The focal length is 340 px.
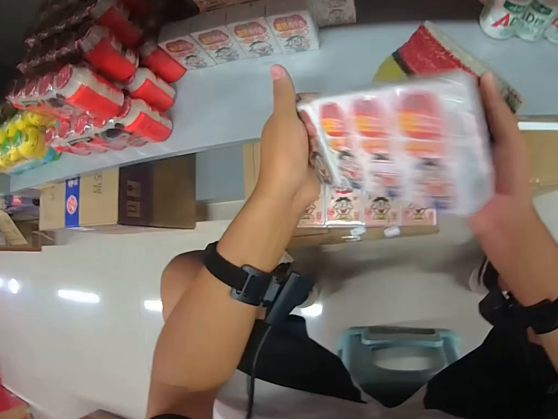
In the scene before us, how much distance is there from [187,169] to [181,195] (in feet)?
0.285

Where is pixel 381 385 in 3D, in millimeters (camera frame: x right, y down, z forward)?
(206, 377, 617)

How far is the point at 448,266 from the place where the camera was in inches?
31.11

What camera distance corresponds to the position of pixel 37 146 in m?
0.502

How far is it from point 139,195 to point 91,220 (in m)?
0.122

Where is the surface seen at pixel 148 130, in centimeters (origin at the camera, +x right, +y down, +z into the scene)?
(-18.1, -10.6, 42.7)

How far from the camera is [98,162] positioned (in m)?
0.520

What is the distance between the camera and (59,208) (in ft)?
2.213

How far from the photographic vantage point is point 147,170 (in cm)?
72.3

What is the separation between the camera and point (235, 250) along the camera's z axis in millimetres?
311

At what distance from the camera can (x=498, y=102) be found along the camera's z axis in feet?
0.697

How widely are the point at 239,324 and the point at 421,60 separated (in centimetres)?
30.4

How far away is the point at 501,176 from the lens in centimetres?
21.7

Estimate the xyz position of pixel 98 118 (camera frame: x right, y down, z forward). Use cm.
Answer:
(-24.5, -11.7, 39.0)

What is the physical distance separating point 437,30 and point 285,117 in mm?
160

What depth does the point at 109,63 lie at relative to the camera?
34.5 cm

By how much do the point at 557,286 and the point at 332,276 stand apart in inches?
28.09

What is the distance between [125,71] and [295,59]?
22.8cm
